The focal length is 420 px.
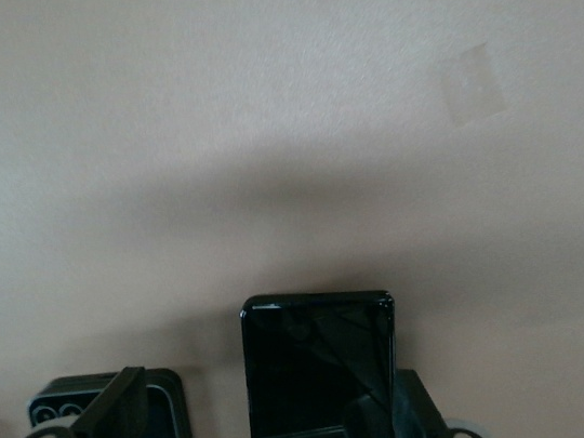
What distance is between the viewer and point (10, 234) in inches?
7.90

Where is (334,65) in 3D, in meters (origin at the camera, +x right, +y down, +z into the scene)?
(0.018, -0.066, 0.179)

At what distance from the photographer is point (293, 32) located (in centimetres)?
17.7

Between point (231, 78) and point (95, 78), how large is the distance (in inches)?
2.38

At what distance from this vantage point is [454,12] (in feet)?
0.57

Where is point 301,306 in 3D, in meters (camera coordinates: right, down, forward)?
(0.004, 0.037, 0.179)

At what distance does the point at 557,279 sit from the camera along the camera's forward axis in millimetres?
193

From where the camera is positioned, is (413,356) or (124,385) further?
(413,356)

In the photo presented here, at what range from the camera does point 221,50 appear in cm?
18.0

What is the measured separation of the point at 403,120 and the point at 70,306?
181 millimetres

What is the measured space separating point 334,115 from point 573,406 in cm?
18.5

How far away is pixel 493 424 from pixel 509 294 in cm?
6.9

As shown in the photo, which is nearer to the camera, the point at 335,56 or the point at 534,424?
the point at 335,56

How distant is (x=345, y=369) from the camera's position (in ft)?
0.59

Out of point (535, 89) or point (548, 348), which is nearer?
point (535, 89)

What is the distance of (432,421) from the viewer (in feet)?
0.38

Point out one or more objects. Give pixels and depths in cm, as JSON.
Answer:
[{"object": "black phone", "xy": [318, 382], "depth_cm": 18.3}]

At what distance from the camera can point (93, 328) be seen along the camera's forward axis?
20.8 centimetres
